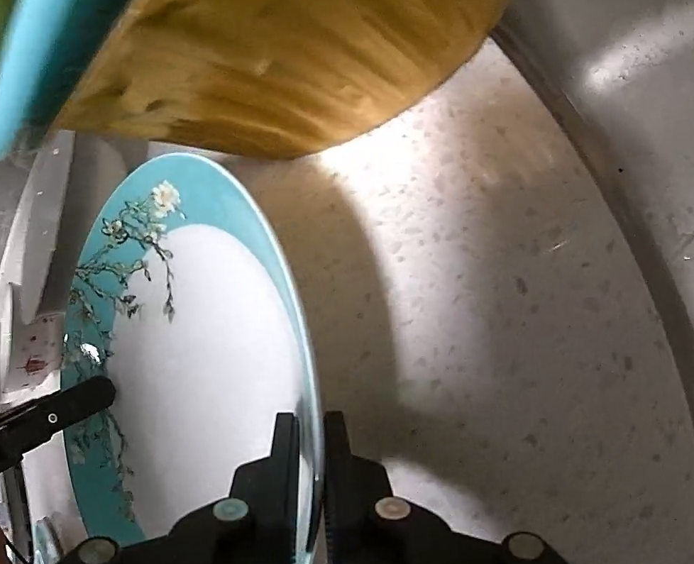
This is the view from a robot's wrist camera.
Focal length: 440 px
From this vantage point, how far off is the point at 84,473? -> 191 mm
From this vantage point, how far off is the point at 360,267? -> 152 mm
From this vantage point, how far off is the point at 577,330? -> 103 mm
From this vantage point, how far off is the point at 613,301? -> 98 mm
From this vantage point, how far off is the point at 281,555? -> 65 mm
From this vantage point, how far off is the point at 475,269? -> 125 mm
